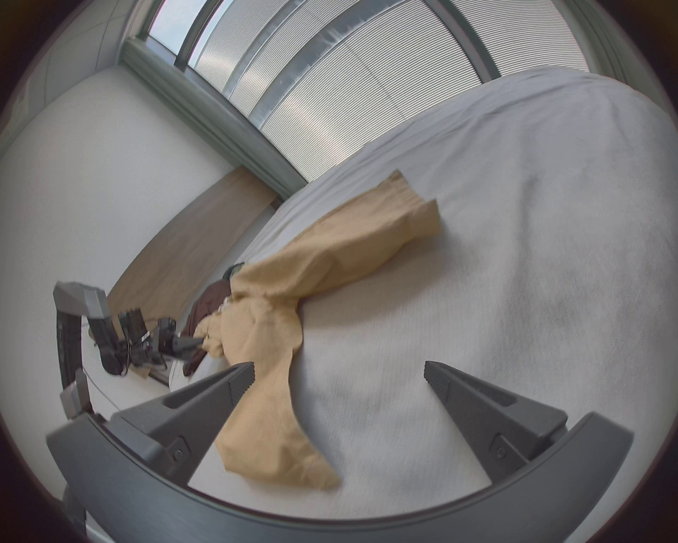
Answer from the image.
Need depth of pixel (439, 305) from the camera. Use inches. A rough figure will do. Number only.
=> 4
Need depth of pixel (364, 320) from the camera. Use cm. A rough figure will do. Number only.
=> 15
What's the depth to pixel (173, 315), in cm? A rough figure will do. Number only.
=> 73
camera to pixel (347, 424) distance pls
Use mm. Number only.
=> 99
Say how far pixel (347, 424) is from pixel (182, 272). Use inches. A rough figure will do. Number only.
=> 44
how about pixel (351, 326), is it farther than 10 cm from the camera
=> Yes
